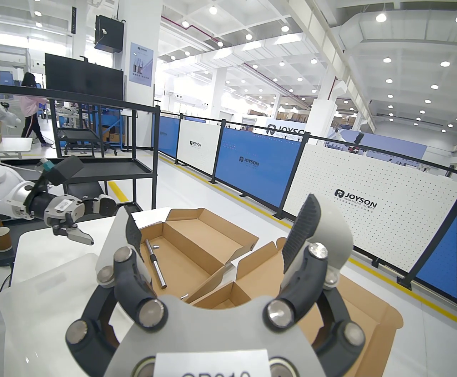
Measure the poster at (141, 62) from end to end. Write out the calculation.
Actual size ≈ 54.6 cm
Endpoints: (140, 83), (142, 46)
Apparent size = √((142 - 140)² + (83 - 46)²) = 37 px
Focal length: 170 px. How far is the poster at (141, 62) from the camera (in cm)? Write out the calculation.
Depth = focal length · actual size / apparent size = 170 · 54.6 / 37 = 250.9 cm
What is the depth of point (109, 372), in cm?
4.5
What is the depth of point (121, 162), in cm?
101.8
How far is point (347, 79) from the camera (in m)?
3.674
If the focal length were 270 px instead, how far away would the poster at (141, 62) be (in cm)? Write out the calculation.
Depth = focal length · actual size / apparent size = 270 · 54.6 / 37 = 398.4 cm
